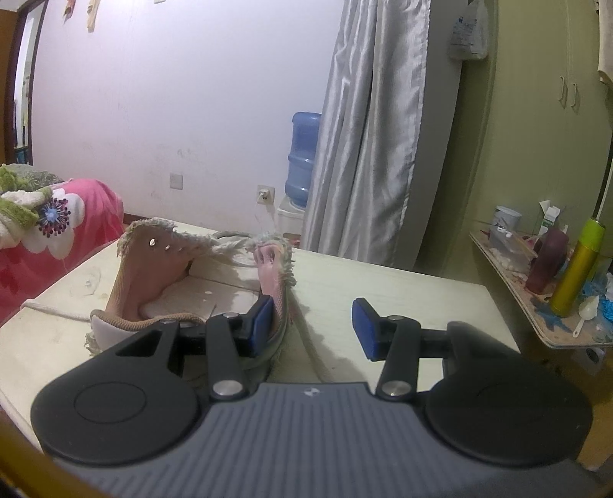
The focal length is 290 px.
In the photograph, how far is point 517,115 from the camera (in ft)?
2.375

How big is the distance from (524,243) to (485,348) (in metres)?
0.812

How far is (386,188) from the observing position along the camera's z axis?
0.724 meters

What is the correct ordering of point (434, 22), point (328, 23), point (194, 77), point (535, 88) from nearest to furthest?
point (535, 88)
point (434, 22)
point (328, 23)
point (194, 77)

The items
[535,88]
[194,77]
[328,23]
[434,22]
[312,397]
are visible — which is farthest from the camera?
[194,77]

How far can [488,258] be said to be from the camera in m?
0.734

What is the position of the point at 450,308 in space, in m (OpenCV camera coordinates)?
(0.180, 0.090, 0.334)

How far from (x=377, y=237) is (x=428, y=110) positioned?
0.610 meters

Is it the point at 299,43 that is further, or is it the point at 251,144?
the point at 251,144

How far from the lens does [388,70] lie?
61.9cm

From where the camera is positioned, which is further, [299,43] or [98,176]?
[98,176]

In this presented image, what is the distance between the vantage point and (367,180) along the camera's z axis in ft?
2.469

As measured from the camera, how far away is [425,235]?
122.0cm

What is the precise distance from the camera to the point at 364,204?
2.581 feet

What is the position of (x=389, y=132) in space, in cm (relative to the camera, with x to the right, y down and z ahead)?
(19.9, -27.1, 67.5)

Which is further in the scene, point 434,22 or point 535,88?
point 434,22

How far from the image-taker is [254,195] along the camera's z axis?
142.2cm

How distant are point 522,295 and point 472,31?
2.832 ft

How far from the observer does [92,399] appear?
4.3 centimetres

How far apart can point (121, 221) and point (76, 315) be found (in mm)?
685

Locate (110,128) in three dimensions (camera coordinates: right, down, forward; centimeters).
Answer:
(-124.5, -68.7, 135.5)

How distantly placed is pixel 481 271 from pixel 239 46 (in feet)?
4.758

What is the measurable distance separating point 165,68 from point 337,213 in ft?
3.986
